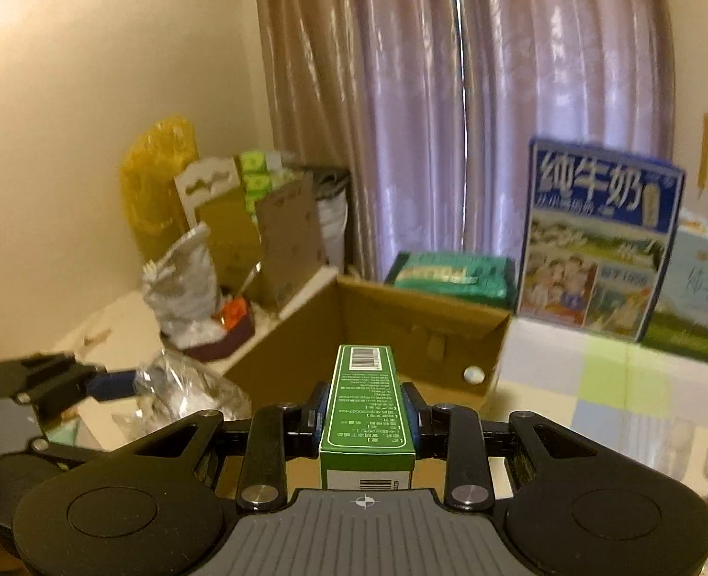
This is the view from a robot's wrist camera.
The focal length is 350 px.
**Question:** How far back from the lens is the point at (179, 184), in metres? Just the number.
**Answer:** 1.183

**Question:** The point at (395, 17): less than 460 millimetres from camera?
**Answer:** no

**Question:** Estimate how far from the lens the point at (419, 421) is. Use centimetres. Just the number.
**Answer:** 9.7

